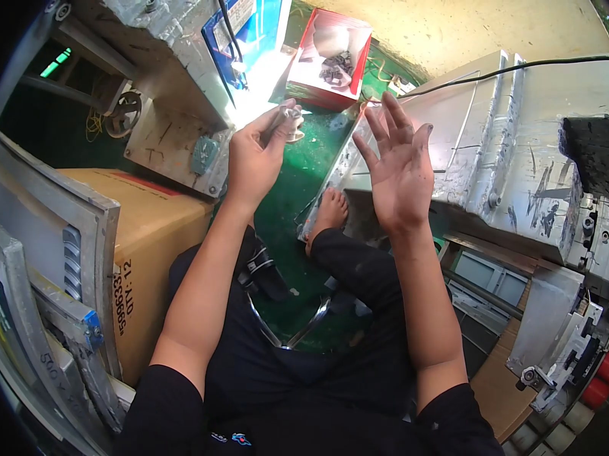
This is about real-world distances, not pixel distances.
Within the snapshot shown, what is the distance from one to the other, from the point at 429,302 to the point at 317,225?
49.9 centimetres

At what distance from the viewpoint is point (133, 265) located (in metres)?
0.28

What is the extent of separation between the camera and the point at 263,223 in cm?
87.2

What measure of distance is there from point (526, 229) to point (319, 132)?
78.7 centimetres

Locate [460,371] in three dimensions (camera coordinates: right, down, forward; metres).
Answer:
(0.233, 0.222, 0.247)

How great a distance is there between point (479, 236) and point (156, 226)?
22.93 inches

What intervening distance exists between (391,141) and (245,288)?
0.77 m

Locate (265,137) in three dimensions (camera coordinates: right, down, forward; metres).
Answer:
(-0.052, -0.118, 0.288)

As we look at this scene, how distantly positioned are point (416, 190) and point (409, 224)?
0.04m

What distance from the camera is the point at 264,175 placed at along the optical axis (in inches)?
10.86

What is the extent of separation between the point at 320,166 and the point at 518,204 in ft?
2.40

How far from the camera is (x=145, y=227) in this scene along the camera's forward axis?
13.02 inches

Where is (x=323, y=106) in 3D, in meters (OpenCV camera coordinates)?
(0.063, -0.452, 0.782)

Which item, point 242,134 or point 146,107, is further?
point 146,107

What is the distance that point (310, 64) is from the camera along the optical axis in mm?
658

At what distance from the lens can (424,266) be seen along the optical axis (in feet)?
0.83

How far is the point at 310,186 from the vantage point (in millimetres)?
882

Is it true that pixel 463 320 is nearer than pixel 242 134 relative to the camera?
No

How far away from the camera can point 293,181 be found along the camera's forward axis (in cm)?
86.0

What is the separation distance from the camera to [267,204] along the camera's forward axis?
86.8 cm
